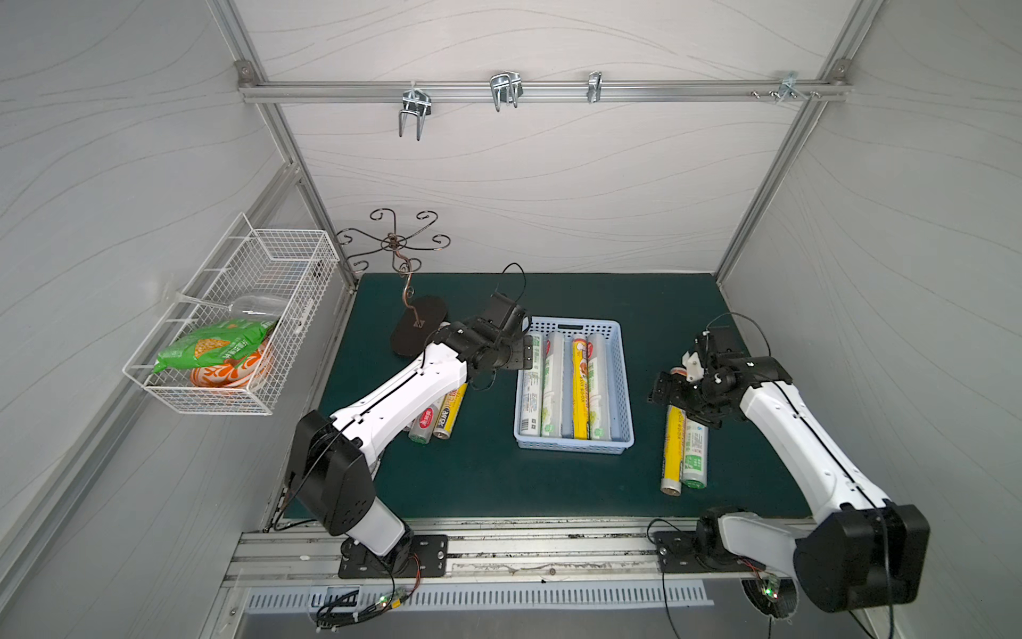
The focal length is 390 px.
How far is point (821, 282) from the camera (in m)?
0.868
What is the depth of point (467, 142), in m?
0.938
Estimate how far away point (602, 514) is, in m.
0.806
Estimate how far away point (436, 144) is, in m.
0.939
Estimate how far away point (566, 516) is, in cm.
81.6
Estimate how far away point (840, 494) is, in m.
0.421
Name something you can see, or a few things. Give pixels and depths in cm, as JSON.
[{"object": "orange snack package", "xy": [236, 373], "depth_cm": 63.6}, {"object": "green snack bag", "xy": [230, 343], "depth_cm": 55.4}, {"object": "brown metal hook stand", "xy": [414, 235], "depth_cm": 88.2}, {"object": "aluminium base rail", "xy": [474, 558], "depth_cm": 75.6}]
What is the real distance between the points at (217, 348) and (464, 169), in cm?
66.3
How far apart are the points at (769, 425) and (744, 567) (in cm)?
40.5
